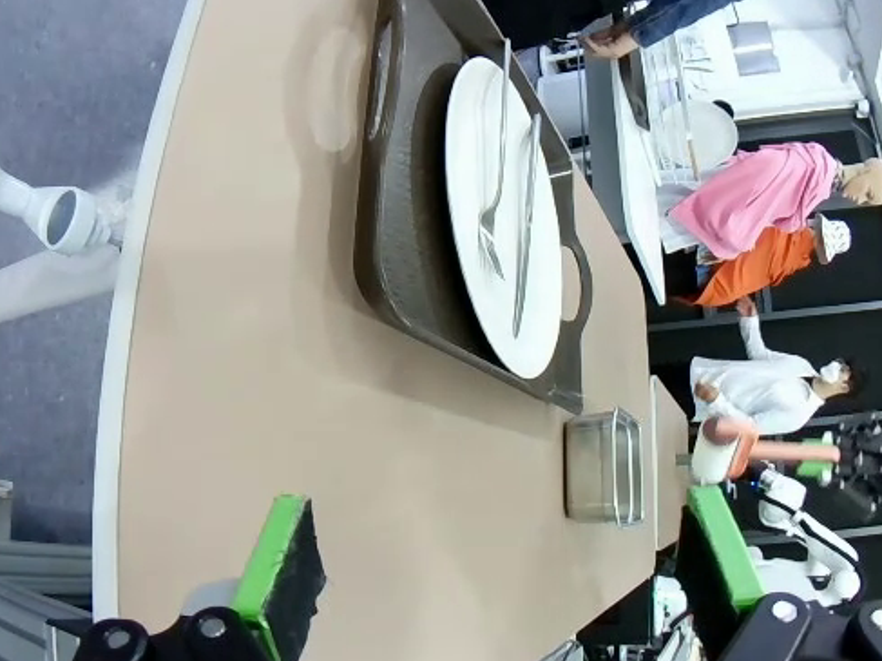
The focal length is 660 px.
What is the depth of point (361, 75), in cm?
35.7
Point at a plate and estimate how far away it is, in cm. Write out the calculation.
Location: (508, 214)
Opposite edges: (479, 58), (528, 378)
Size in pixels = √((528 − 479)² + (378 − 58)²) = 324 px
Actual size ≈ 24.7 cm
Depth = focal length × actual size ÷ size in pixels = 660 × 24.7 ÷ 324 = 50.3 cm
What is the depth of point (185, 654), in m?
0.088
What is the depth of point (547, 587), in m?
0.575
